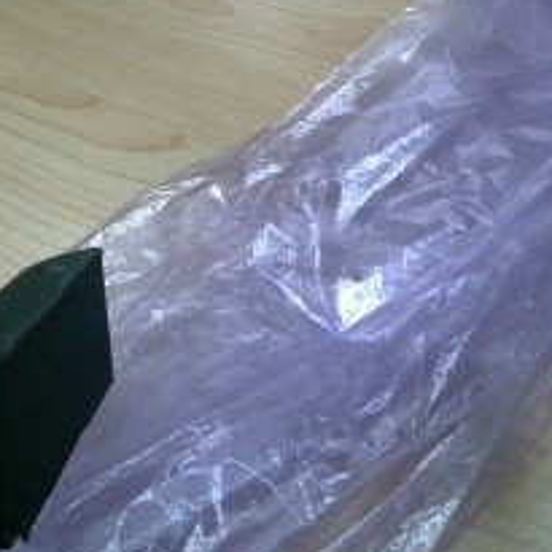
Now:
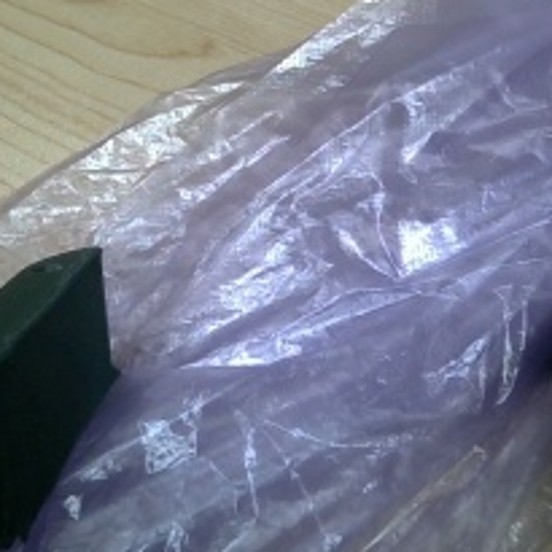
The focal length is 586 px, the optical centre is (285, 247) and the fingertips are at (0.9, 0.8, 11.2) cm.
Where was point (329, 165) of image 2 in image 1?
[277, 235]
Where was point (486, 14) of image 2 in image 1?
[403, 102]
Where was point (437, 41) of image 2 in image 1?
[366, 127]
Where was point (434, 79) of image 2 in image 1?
[364, 159]
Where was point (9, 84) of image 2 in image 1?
[15, 181]
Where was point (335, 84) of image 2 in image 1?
[284, 169]
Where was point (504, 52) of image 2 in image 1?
[418, 133]
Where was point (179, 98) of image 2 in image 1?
[153, 194]
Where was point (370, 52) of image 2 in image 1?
[313, 139]
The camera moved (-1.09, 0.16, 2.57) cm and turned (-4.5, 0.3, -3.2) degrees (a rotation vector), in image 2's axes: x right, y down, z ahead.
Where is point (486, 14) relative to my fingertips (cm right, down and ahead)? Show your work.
In image 1: (403, 102)
Lens distortion: small
Without the rotation = (403, 102) rotated by (4.5, -0.3, 3.2) degrees = (412, 59)
Shift in x = 412 - 486 = -74 px
Pixels from centre = 412 - 285 = 127 px
Depth = (focal length * move right - pixels from centre * move ahead) / shift = (586 * (-1.09) - 127 * 2.57) / (-74) = (-638.74 - 326.39) / (-74) = -965.13 / (-74) = 13.0 cm
Right of the camera = (x - centre x) * depth / focal length = (486 - 285) * 13.0 / 586 = 4.5 cm
Down from the camera = (y - centre y) * depth / focal length = (14 - 247) * 13.0 / 586 = -5.2 cm
Offset = (right, down, depth) - fingertips = (4.5, -5.2, 13.0) - (0.9, 0.8, 11.2) = (3.6, -6.0, 1.8) cm
If I closed now, would that point be between the fingertips? no
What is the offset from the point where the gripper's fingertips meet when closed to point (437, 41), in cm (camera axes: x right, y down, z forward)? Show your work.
In image 1: (366, 127)
Lens distortion: small
Without the rotation = (366, 127) rotated by (4.5, -0.3, 3.2) degrees = (372, 83)
Shift in x = 372 - 437 = -65 px
Pixels from centre = 372 - 285 = 87 px
Depth = (focal length * move right - pixels from centre * move ahead) / shift = (586 * (-1.09) - 87 * 2.57) / (-65) = (-638.74 - 223.59) / (-65) = -862.33 / (-65) = 13.3 cm
Right of the camera = (x - centre x) * depth / focal length = (437 - 285) * 13.3 / 586 = 3.4 cm
Down from the camera = (y - centre y) * depth / focal length = (41 - 247) * 13.3 / 586 = -4.7 cm
Offset = (right, down, depth) - fingertips = (3.4, -4.7, 13.3) - (0.9, 0.8, 11.2) = (2.5, -5.5, 2.1) cm
If I closed now, would that point be between the fingertips? no
